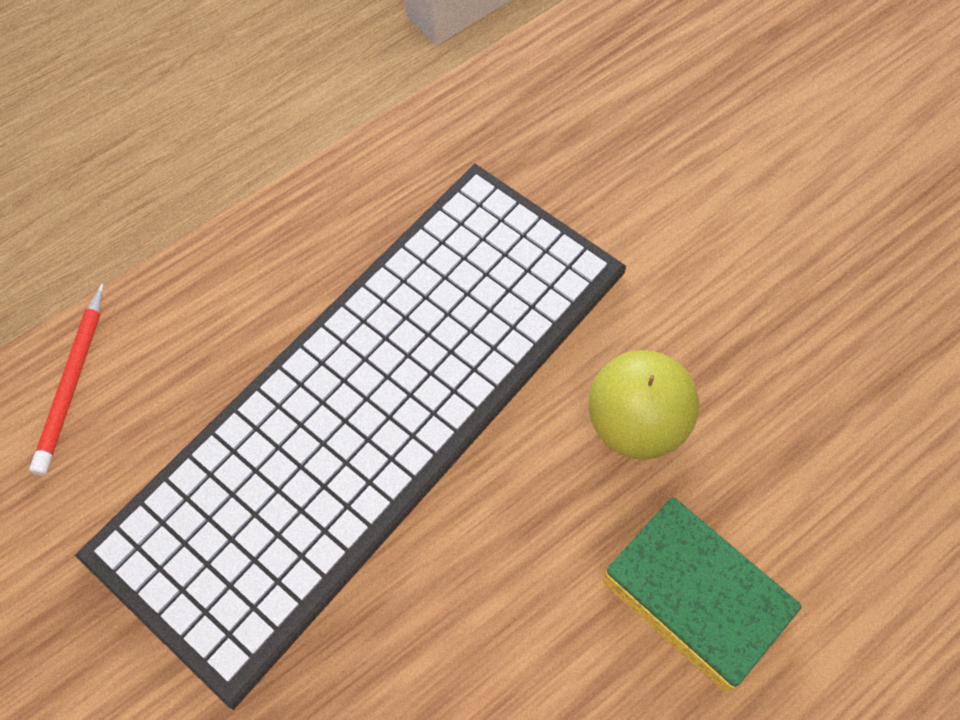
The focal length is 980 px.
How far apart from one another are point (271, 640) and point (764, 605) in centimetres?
27.0

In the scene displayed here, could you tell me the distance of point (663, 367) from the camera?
1.836ft

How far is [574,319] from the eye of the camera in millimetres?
623

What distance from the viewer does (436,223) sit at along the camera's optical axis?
2.142ft

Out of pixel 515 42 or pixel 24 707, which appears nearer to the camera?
pixel 24 707

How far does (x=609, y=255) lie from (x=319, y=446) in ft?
0.735

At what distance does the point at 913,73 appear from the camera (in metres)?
0.719

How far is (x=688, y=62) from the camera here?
72.9 cm

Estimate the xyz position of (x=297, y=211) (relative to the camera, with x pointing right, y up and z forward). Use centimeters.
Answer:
(-12.6, 10.3, 68.0)

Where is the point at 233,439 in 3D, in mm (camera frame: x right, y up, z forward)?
(-148, -48, 590)

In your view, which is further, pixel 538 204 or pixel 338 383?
pixel 538 204

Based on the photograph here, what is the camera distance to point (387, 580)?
568 mm

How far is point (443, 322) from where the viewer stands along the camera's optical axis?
621 millimetres

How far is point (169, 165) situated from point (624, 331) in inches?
50.33

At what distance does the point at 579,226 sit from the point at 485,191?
6.8 centimetres

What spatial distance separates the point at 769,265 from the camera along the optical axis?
653mm

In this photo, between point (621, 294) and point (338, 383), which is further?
point (621, 294)

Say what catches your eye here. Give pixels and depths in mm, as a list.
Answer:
- sponge [701,594]: 531 mm
